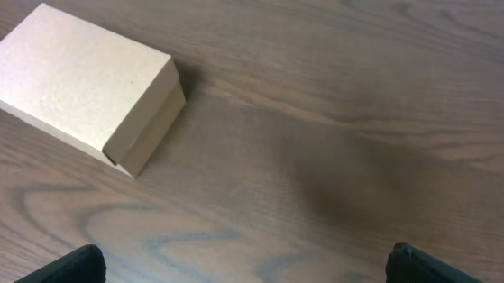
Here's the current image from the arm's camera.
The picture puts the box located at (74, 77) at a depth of 0.319 m.
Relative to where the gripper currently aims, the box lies 0.187 m left and 0.022 m up.
